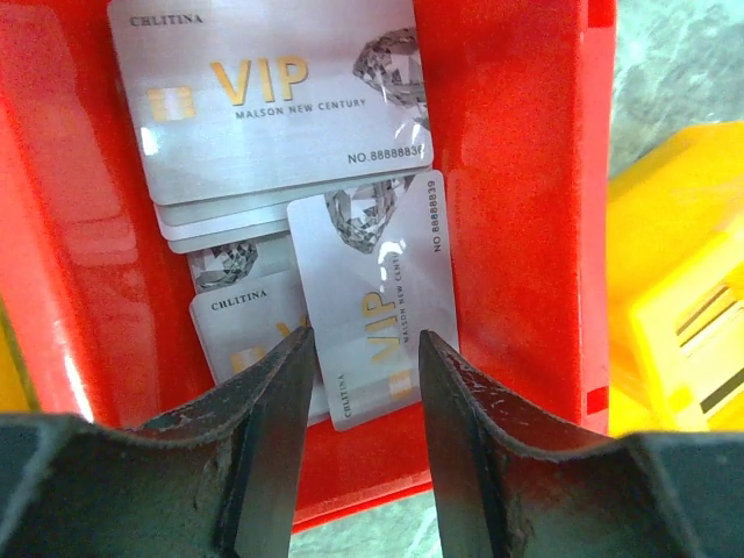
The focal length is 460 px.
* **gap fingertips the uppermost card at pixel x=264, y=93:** 8 centimetres.
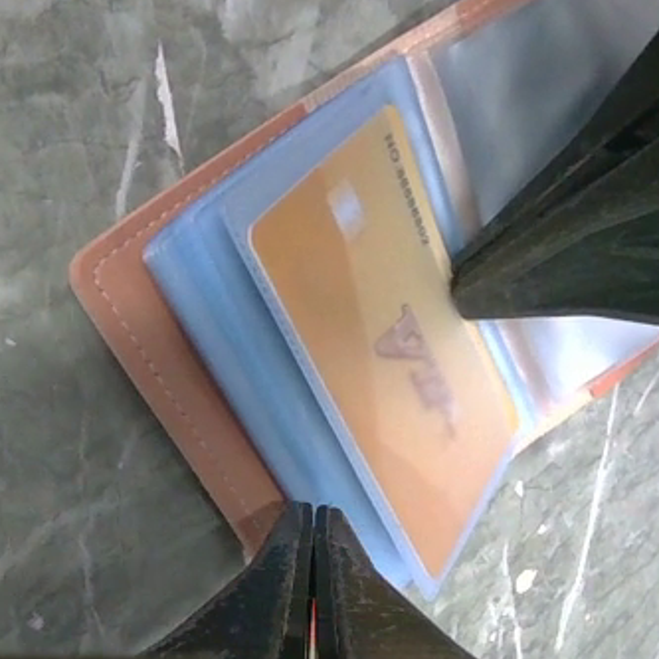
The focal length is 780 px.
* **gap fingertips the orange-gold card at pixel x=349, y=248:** 5 centimetres.
